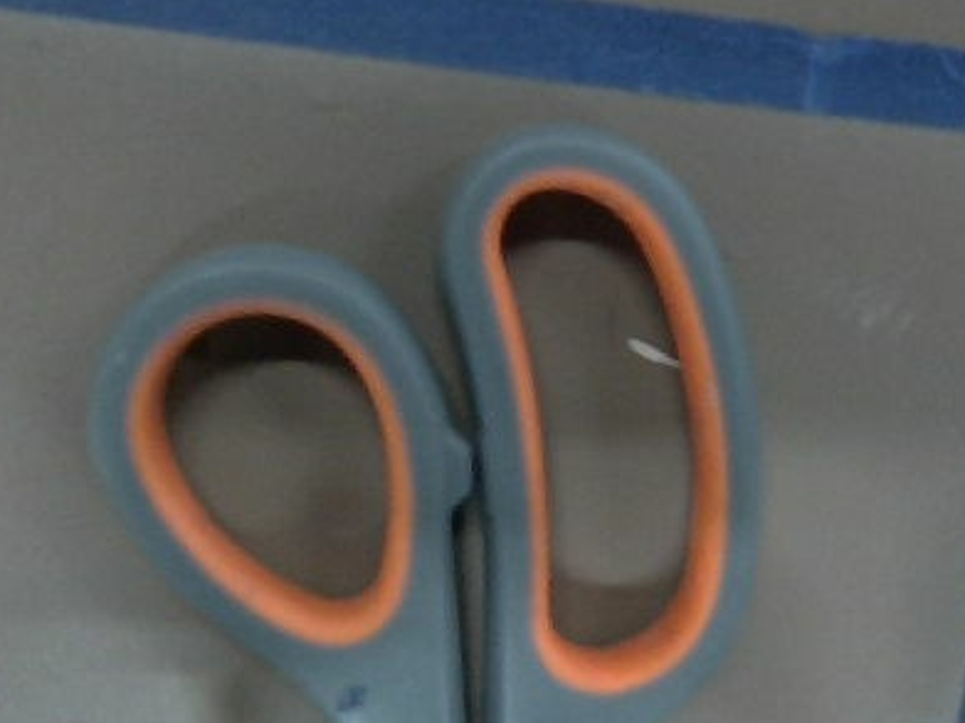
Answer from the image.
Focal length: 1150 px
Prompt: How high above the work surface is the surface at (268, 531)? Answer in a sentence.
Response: Relative to the work surface, the height of the surface at (268, 531) is 0 mm.

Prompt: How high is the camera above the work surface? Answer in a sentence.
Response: The lens's height over the work surface is 143 mm.

